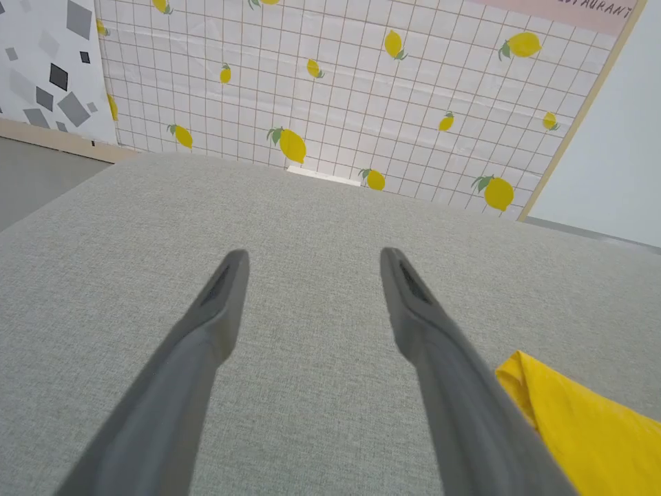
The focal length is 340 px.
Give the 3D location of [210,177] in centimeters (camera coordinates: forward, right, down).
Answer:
(40.8, -15.1, -8.9)

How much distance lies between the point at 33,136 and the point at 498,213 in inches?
59.21

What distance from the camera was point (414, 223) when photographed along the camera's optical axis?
39.6 centimetres

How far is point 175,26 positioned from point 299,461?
0.978 metres

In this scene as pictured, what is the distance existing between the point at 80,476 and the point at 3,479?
0.588 ft

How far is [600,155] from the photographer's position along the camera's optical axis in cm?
102.6

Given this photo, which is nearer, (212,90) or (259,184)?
(259,184)

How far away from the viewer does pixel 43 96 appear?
3.046 ft

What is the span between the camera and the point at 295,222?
351 mm

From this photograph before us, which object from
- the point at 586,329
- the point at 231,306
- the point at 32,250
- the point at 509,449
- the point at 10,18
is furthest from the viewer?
the point at 10,18

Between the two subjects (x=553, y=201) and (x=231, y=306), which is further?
(x=553, y=201)

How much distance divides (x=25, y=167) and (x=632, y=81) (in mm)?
1788

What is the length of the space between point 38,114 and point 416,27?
1154 millimetres

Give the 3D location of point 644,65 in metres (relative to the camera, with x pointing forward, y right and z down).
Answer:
(0.875, 0.819, -0.474)

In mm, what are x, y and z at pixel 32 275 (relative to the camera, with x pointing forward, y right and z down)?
(243, -236, 22)

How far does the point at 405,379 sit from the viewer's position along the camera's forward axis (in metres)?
0.230

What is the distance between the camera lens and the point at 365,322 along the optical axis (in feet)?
0.857

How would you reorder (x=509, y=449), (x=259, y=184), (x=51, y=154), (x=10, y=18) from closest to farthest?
(x=509, y=449) < (x=259, y=184) < (x=10, y=18) < (x=51, y=154)

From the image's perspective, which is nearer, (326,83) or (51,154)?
(326,83)

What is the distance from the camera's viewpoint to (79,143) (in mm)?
1015

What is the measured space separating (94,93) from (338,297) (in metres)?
1.067

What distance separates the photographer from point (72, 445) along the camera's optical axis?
0.544 ft

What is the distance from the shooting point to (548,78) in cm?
77.6
